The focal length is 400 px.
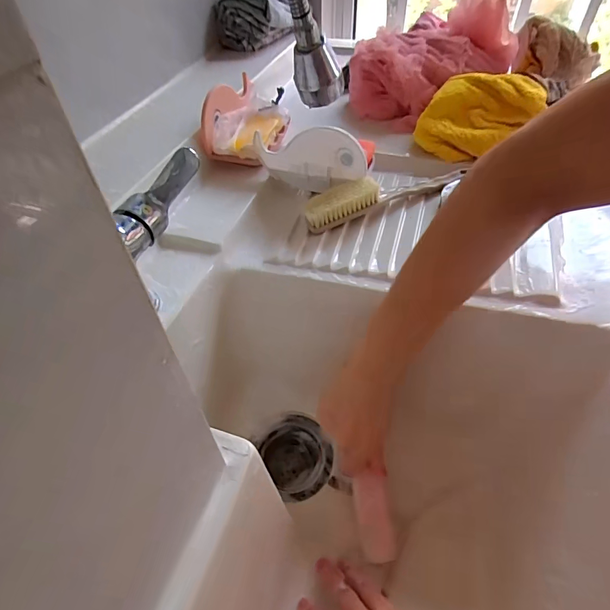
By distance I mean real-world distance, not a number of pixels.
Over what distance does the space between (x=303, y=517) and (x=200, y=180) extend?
44.1 cm

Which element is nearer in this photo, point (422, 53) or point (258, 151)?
point (258, 151)

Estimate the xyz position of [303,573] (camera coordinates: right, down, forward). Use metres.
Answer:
(-0.002, 0.314, 0.465)

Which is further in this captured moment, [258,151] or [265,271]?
[258,151]

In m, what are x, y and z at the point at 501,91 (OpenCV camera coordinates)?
(0.244, -0.265, 0.494)

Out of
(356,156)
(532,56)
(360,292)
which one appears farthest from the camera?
(532,56)

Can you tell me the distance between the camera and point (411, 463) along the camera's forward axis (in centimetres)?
51.0

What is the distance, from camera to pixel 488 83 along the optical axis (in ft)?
1.650

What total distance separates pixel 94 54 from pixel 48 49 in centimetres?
7.6

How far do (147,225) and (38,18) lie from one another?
1.754ft

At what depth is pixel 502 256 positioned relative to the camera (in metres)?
0.306

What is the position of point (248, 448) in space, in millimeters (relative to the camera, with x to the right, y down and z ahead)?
(-34, 85, 236)

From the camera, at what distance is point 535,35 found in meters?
0.629

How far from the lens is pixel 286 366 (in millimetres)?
505

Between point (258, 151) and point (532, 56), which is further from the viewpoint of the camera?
point (532, 56)

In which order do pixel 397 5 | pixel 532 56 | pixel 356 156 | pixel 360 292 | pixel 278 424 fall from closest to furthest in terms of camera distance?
pixel 360 292
pixel 356 156
pixel 278 424
pixel 532 56
pixel 397 5

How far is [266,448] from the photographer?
1.712 feet

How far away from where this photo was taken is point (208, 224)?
46.8 centimetres

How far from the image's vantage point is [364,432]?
1.384ft

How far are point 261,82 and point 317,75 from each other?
19.86 inches

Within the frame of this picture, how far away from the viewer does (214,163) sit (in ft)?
1.717

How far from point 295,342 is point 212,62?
1.823 ft

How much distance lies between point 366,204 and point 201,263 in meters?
0.199
